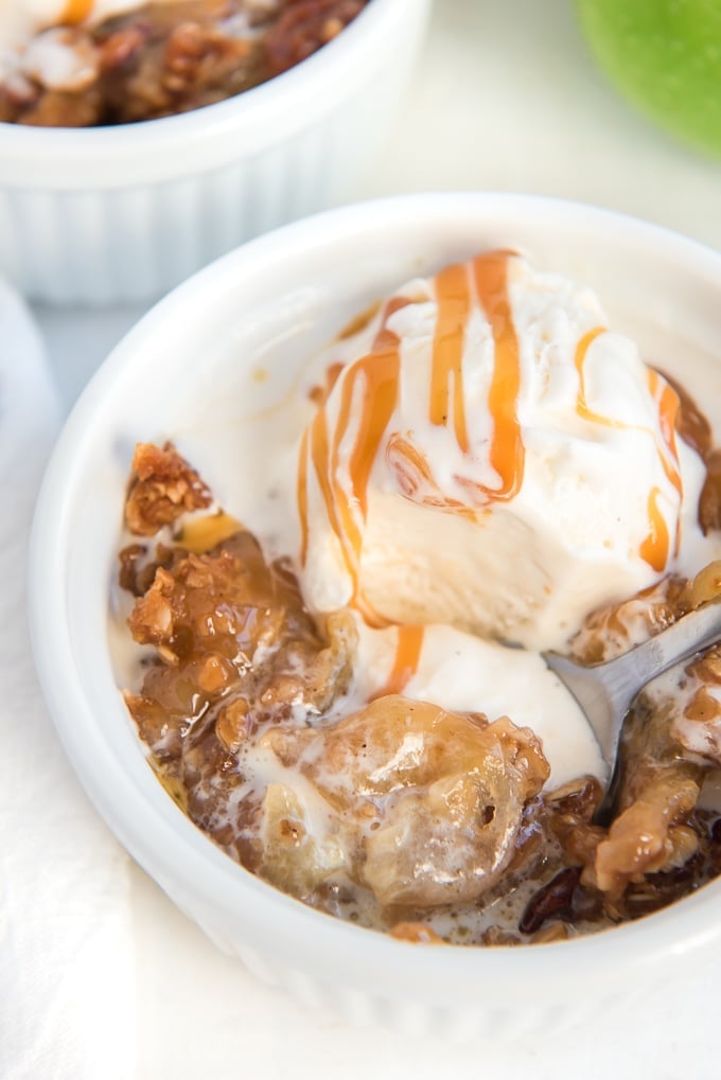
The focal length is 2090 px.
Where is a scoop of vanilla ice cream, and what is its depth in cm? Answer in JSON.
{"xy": [492, 462], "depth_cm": 25.3}
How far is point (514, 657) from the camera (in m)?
0.266
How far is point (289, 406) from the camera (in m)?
0.286
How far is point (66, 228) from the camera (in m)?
0.294
